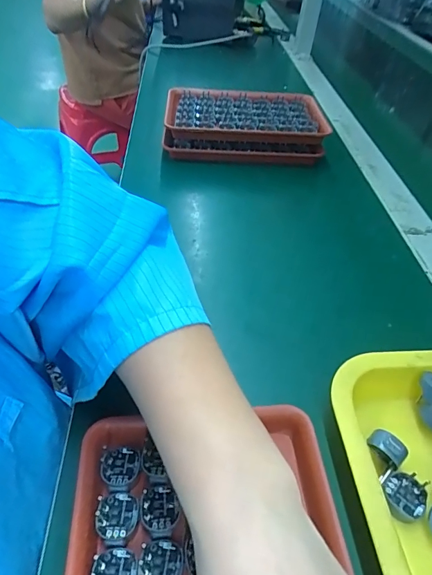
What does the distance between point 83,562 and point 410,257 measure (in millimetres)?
431

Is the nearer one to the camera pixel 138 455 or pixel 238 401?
pixel 238 401

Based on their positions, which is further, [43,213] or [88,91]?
[88,91]

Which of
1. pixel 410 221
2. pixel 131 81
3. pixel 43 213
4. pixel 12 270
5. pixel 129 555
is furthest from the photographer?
pixel 131 81

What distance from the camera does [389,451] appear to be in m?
0.27

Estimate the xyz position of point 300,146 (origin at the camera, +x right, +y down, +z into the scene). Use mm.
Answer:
(126, -210, 597)

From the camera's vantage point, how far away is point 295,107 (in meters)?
0.66

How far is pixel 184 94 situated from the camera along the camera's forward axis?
0.67m

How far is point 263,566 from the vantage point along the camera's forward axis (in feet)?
0.50

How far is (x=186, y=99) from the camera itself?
0.65m

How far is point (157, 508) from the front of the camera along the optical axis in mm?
251

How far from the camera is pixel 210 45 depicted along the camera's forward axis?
41.20 inches

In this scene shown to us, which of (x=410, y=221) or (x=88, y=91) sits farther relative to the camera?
(x=88, y=91)

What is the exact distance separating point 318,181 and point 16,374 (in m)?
0.50

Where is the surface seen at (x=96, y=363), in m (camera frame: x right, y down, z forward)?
(-0.068, 0.043, 0.230)

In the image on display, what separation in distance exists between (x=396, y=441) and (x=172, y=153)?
491 mm

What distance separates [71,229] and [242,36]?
47.44 inches

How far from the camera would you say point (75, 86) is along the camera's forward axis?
1.43 meters

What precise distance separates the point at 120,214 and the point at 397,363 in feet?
0.77

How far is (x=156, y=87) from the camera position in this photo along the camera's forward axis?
1.05 meters

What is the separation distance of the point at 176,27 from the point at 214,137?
0.78 meters

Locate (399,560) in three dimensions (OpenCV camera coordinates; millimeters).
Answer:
(99, 148, 217)

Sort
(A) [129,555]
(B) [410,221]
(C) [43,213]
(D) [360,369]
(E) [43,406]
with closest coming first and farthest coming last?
(C) [43,213], (A) [129,555], (E) [43,406], (D) [360,369], (B) [410,221]
